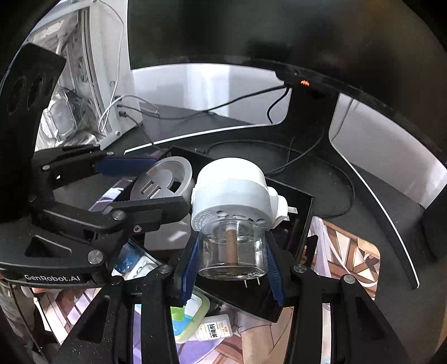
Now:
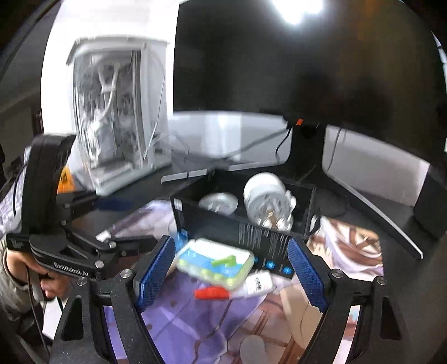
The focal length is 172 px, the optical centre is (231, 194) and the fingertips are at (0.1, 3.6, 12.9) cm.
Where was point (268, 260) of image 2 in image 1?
[228, 302]
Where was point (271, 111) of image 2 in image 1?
[264, 66]
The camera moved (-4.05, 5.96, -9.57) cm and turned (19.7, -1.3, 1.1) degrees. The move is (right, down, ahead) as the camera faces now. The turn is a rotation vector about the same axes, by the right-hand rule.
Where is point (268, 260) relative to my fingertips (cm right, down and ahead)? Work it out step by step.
Same point in image 1: (228, 302)
Lens distortion: too large to triangulate
Depth by eye ≈ 18.3 cm
Right of the camera ≈ 4.1 cm
Down from the camera ≈ 7.6 cm
From the fingertips = (right, down, depth) − fingertips = (4.1, 7.6, 18.3) − (0.1, 3.6, 12.9) = (4.0, 4.0, 5.4) cm
Between the fingers? no
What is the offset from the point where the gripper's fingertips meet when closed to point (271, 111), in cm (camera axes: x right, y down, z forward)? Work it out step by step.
Same point in image 1: (264, 66)
Lens distortion: too large to triangulate
Depth by eye ≈ 26.9 cm
Right of the camera ≈ 6.9 cm
Down from the camera ≈ -14.5 cm
From the fingertips = (right, down, depth) − fingertips = (6.9, -14.5, 26.9) − (0.1, 3.6, 12.9) = (6.8, -18.1, 14.0) cm
Between the fingers? no
